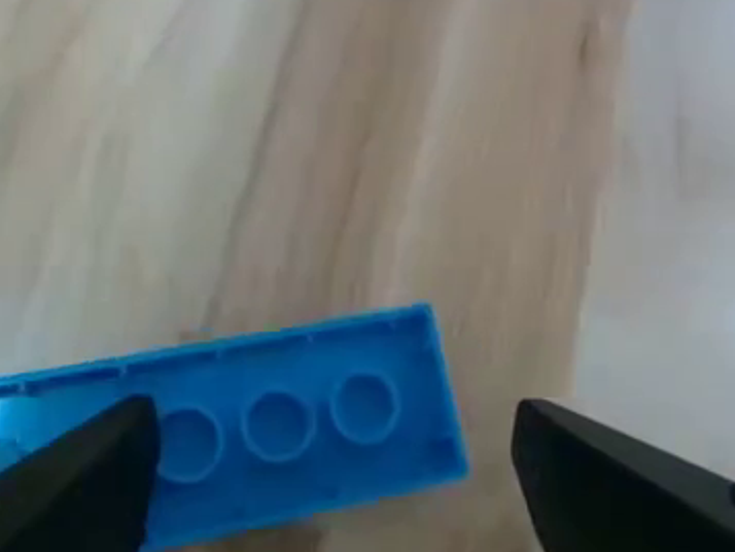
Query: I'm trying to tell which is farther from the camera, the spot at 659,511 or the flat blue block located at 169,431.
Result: Probably the flat blue block located at 169,431.
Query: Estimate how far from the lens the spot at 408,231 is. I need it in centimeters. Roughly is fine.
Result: 13 cm.
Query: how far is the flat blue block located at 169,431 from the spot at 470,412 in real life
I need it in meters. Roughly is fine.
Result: About 0.06 m, straight-line.
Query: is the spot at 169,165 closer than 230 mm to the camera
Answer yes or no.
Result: yes
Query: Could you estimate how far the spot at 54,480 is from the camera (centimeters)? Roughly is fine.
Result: Around 7 cm.
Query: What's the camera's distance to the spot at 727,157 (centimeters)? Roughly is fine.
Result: 15 cm from the camera.
